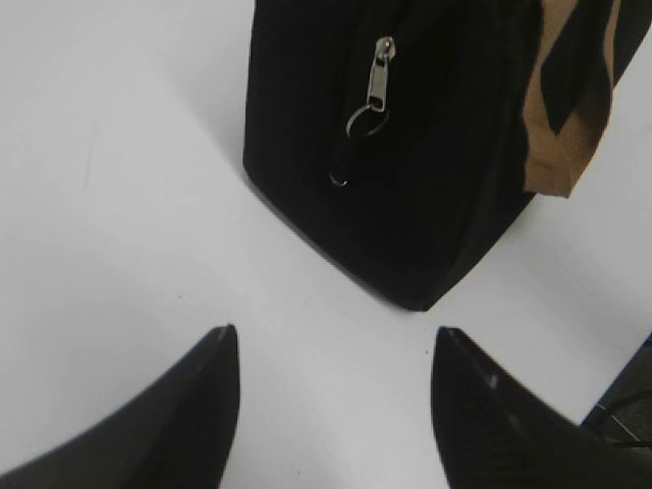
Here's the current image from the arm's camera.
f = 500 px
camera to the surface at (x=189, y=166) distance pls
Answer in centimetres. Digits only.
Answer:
35.8
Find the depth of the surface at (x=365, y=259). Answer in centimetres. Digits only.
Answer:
30.1
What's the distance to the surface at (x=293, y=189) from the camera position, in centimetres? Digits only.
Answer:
30.9
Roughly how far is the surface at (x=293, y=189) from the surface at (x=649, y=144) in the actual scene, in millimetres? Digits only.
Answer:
278
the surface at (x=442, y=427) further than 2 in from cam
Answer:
yes
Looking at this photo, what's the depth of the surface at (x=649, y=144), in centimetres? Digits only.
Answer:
38.3
